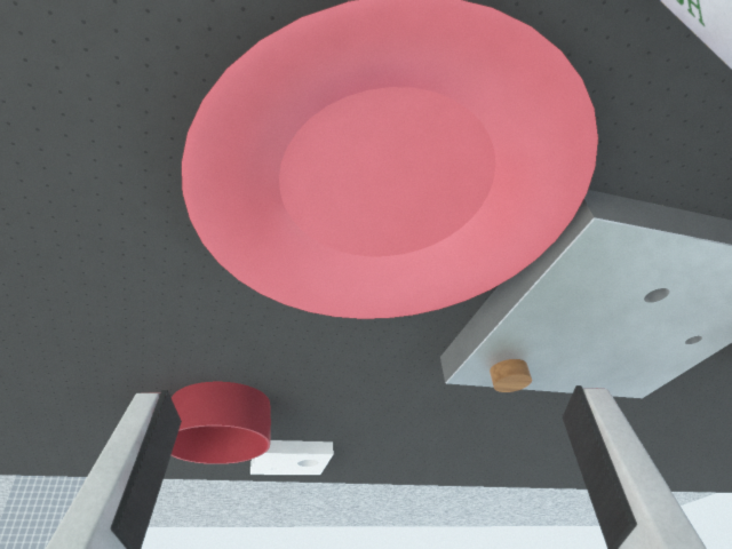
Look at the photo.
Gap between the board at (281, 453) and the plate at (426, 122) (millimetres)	208
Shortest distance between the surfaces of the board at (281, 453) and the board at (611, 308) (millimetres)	155
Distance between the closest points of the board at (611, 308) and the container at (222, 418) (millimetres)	123
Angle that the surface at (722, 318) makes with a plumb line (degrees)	90
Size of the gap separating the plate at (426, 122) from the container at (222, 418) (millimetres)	114
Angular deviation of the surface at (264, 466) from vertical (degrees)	90
